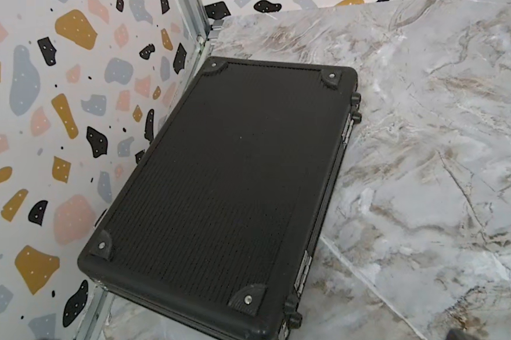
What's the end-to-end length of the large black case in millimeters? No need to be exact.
Approx. 286 millimeters.

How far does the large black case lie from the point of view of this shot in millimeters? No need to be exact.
Approx. 346 millimeters.

